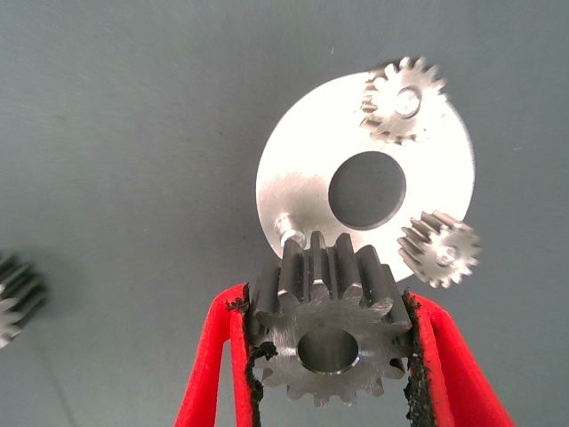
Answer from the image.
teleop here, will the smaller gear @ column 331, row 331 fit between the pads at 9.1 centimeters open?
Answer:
yes
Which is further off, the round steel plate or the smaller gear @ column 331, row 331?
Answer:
the round steel plate
